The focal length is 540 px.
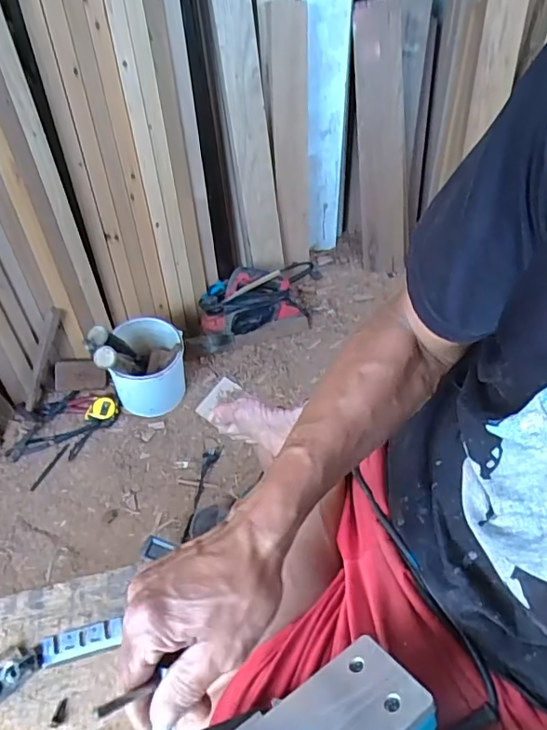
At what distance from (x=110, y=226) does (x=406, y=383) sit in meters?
1.004

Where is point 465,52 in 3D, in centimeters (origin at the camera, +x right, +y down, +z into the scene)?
(57.4, -93.2, 161.1)

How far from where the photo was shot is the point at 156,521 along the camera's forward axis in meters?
1.231

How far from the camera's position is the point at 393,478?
50.8 cm

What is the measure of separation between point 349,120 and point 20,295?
110.0 centimetres

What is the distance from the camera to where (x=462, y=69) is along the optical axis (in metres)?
1.629

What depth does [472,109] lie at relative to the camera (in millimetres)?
1567

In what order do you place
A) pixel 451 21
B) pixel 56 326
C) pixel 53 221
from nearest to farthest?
pixel 53 221 < pixel 56 326 < pixel 451 21

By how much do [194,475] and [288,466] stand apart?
98.0 cm

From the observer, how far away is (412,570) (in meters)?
0.474

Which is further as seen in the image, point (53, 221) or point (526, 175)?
point (53, 221)

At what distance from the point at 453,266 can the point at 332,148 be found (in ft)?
4.594

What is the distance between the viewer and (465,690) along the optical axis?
425 millimetres

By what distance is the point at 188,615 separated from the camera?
312mm

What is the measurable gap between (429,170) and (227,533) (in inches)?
68.81

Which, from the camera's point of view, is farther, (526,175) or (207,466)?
(207,466)

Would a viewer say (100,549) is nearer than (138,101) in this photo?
No

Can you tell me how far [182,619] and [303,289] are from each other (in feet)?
4.391

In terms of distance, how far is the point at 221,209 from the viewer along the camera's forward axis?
136.7 cm

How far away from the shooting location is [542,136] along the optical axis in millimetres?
254

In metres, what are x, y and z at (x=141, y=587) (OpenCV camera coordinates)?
(-0.082, 0.138, 0.335)

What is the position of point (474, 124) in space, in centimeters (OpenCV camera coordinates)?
(58.3, -69.6, 156.1)

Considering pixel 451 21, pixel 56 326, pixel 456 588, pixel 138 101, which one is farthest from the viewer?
pixel 451 21
